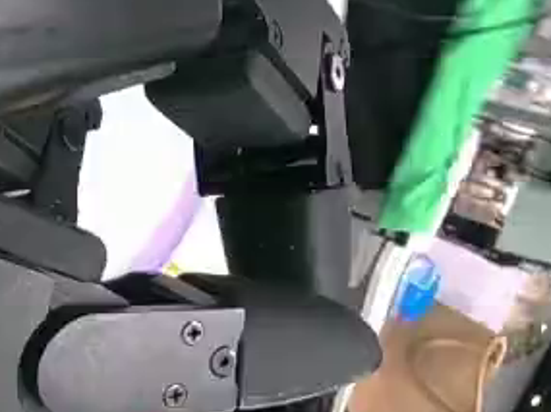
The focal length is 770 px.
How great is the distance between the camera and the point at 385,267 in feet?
4.020

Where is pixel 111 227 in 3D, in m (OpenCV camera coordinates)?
(-0.085, 0.011, 0.390)

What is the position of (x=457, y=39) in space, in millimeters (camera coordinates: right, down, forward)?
(214, -197, 927)

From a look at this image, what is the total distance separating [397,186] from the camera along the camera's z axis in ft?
3.503

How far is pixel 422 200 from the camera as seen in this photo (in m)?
1.086

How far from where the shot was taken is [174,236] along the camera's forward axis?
42.8 cm

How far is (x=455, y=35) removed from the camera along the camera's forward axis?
3.031 ft

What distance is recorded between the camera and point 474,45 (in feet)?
3.083

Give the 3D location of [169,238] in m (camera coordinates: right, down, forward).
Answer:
(-0.060, 0.019, 0.425)

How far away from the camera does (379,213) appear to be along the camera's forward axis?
3.662 ft

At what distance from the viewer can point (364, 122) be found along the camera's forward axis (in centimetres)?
102.7

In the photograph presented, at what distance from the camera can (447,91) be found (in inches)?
38.31
